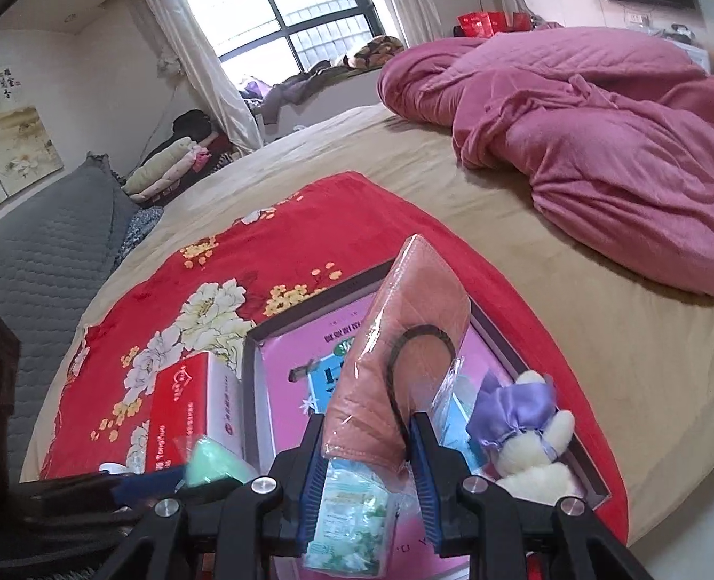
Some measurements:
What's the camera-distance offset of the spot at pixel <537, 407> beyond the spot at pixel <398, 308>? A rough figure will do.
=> ~5 cm
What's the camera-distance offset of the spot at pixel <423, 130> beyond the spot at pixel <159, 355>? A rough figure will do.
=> ~40 cm
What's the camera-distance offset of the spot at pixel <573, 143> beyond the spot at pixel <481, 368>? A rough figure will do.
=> ~4 cm
